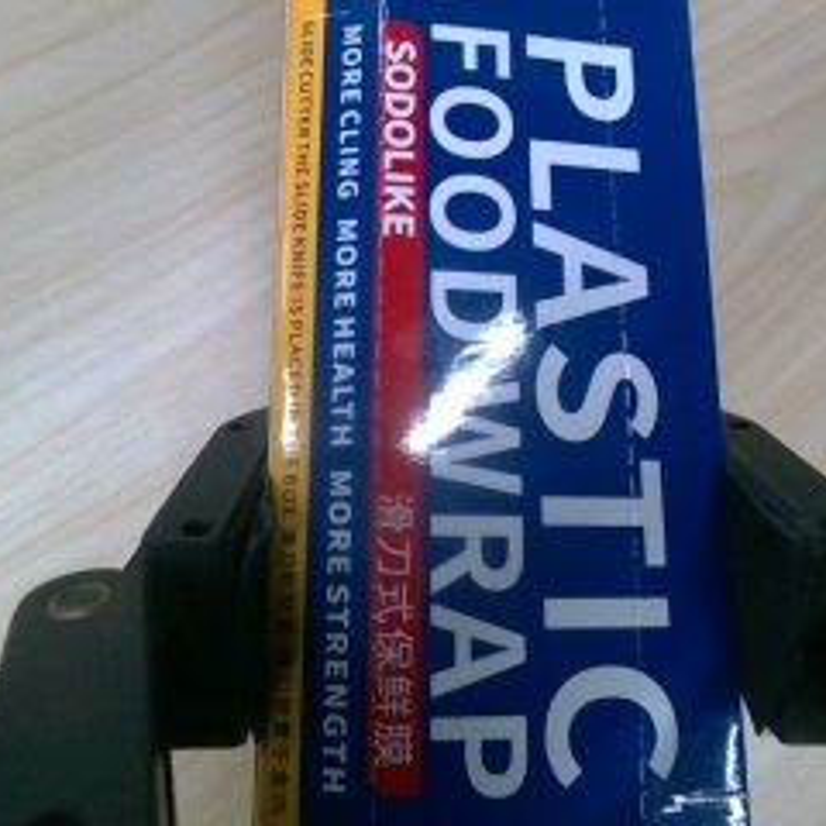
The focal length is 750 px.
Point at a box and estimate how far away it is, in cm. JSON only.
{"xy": [507, 693], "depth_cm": 8.1}
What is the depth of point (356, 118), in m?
0.095
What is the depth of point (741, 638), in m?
0.084
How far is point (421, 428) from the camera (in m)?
0.087
